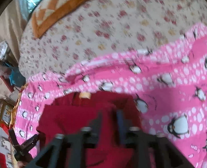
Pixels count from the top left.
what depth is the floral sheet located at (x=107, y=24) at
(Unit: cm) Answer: Approximately 25.6 cm.
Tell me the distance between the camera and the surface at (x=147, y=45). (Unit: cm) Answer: Approximately 23.9 cm.
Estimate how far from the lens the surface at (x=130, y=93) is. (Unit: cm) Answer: Approximately 22.9 cm.
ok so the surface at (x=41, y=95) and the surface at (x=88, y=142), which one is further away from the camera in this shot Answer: The surface at (x=41, y=95).
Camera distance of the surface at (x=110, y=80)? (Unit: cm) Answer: Approximately 28.5 cm.
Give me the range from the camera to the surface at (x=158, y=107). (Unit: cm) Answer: Approximately 16.8 cm.
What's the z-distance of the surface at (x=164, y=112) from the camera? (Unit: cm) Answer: Approximately 15.3 cm.
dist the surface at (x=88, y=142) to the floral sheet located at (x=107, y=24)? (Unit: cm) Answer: Approximately 32.3 cm.
